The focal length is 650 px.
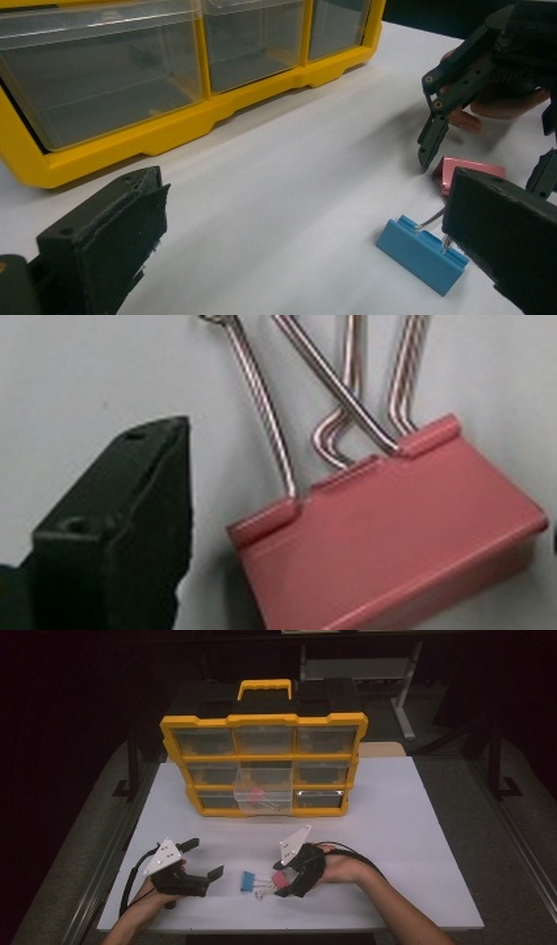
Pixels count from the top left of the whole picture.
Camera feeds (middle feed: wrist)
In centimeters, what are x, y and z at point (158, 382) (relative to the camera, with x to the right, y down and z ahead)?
(-2.3, -1.8, 12.6)

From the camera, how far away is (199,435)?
0.121 m

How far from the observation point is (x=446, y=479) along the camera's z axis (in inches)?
3.82

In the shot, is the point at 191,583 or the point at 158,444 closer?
the point at 158,444

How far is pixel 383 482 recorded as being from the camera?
9.9 cm

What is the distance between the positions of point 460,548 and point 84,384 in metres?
0.079

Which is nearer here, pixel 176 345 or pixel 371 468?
pixel 371 468

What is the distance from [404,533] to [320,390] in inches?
1.51

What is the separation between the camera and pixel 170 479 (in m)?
0.081

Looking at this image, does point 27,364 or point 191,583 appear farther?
point 27,364

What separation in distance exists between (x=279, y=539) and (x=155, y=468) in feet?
0.089

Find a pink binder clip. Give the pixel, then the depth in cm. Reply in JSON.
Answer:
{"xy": [392, 554], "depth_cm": 9.2}

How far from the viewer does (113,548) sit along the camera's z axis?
63 millimetres

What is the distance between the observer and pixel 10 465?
0.402 ft

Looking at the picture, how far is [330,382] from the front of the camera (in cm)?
11.8

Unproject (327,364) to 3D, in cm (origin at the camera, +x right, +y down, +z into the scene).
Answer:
(0.9, -2.1, 12.1)

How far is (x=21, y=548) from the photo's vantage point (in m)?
0.116

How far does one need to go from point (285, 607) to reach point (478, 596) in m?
0.035
